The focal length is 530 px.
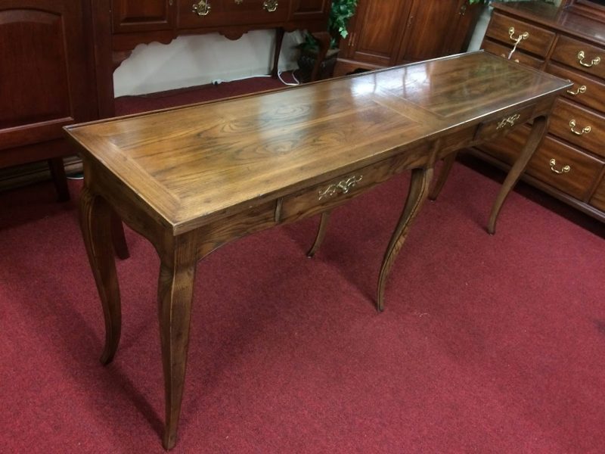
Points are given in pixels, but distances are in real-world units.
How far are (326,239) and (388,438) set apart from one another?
35.8 inches

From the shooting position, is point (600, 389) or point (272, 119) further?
point (600, 389)

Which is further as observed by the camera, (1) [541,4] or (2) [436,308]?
(1) [541,4]

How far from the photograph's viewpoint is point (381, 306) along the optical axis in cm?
187

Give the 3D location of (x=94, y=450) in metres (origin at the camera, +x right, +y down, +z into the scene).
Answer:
(-0.51, 0.55, 1.30)

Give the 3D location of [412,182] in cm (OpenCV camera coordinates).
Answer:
(34, -14, 161)

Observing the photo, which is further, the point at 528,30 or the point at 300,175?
the point at 528,30

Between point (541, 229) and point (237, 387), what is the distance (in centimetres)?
177

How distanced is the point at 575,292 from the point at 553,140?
829 mm

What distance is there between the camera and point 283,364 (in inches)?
63.7

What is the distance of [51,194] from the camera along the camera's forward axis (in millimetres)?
2098

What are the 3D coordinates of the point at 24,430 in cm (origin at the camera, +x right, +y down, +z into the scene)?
(-69, 51, 131)

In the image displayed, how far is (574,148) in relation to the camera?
2.55m

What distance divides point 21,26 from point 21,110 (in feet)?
0.75

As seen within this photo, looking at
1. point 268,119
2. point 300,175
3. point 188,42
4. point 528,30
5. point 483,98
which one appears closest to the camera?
point 300,175

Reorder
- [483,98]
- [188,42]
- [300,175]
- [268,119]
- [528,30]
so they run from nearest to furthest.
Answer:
[300,175]
[268,119]
[483,98]
[528,30]
[188,42]

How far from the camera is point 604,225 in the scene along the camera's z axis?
2664 millimetres

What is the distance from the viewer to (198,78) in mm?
3232

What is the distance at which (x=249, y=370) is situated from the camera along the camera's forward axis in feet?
5.17

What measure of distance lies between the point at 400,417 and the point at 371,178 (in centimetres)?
71

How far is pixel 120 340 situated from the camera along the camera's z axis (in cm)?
159

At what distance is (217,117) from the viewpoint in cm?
132

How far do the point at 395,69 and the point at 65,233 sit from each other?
52.7 inches
